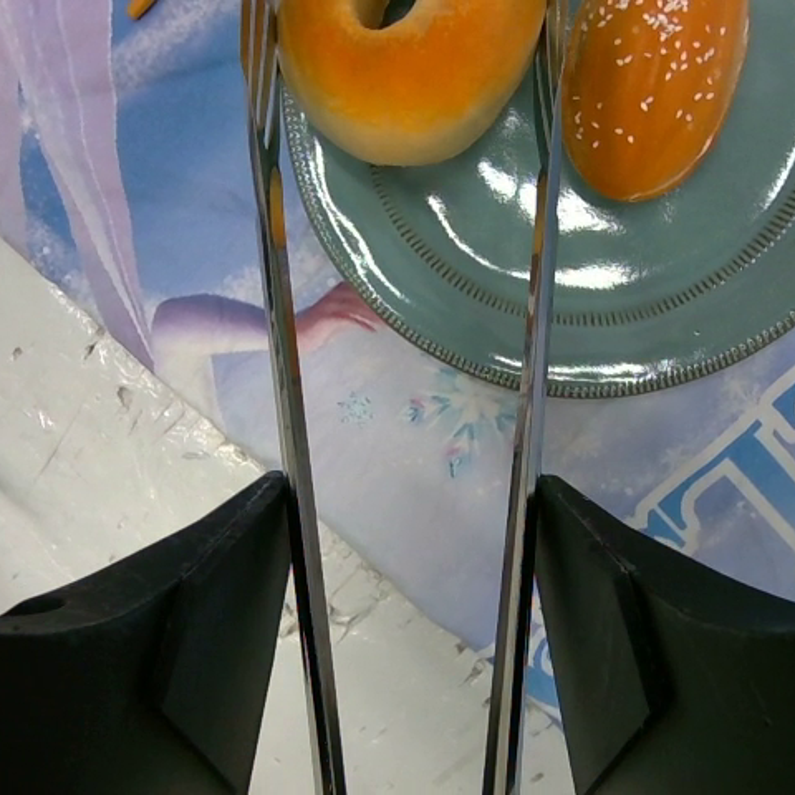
How much do the fingers need to go left or right to get in line with the golden bread roll seen at (653, 67) in inches? No need to be exact. right 3 inches
Align with the plate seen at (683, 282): left or right? right
I want to know the distance between the gripper fingertips and the bagel seen at (406, 91). (Unit: inches) No need to be exact. 4 inches
Forward distance along the gripper's axis, fingertips to the golden bread roll seen at (653, 67) in inches? No need to be exact. 5 inches
